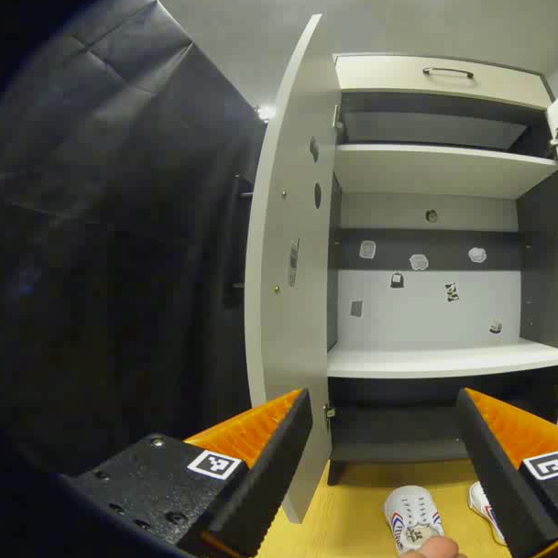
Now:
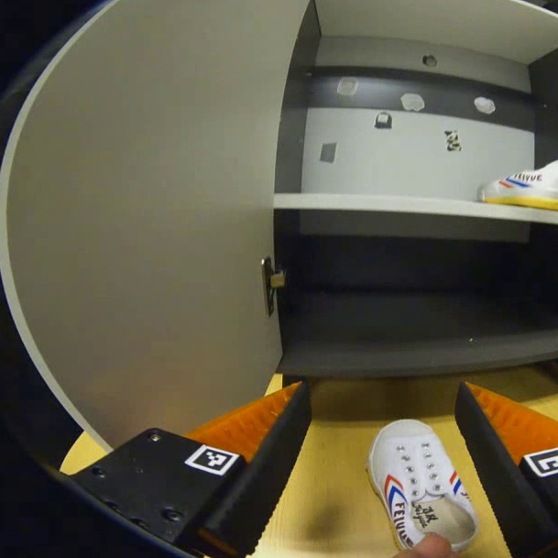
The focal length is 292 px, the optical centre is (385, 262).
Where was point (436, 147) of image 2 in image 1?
[439, 299]
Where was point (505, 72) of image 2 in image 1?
[495, 215]
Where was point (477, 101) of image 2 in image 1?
[471, 252]
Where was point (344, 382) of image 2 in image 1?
[369, 469]
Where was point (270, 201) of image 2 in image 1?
[325, 365]
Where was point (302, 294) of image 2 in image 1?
[345, 411]
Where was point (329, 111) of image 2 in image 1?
[354, 272]
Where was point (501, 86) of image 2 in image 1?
[491, 231]
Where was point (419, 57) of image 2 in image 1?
[422, 213]
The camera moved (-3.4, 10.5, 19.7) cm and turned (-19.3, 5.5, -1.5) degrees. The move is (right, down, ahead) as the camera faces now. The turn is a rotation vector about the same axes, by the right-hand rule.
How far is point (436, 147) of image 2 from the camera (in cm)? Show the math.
In image 1: (439, 299)
Lens distortion: too large to triangulate
Depth by eye ≈ 51.3 cm
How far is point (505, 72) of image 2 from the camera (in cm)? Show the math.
In image 1: (495, 215)
Lens distortion: too large to triangulate
Depth by eye ≈ 46.7 cm
